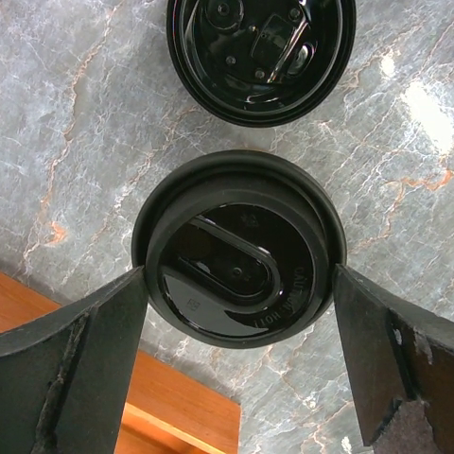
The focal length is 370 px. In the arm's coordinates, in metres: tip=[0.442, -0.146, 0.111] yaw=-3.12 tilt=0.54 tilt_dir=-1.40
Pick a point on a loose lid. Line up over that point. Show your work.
Loose lid: at (260, 52)
Where the gripper would land: (239, 273)
Gap right in the image ≈ 0.005 m
Gap up in the image ≈ 0.089 m
Image right, in the arm's axes = (cos(yaw), sin(yaw)) = (cos(-3.12), sin(-3.12)) = (-1.000, -0.022)
Image up, in the arm's axes = (-sin(yaw), cos(yaw)) = (0.022, -1.000)
Move = gap right × image right + gap up × image up = 0.005 × (-1.000, -0.022) + 0.089 × (0.022, -1.000) = (-0.003, -0.089) m
Goal = tip + move = (0.442, -0.146) + (-0.003, -0.089) = (0.439, -0.235) m
Distance to move = √((-0.003)² + (-0.089)²) = 0.089 m
Lined up before the move (within 0.02 m)? 0.089 ≥ 0.02, so no
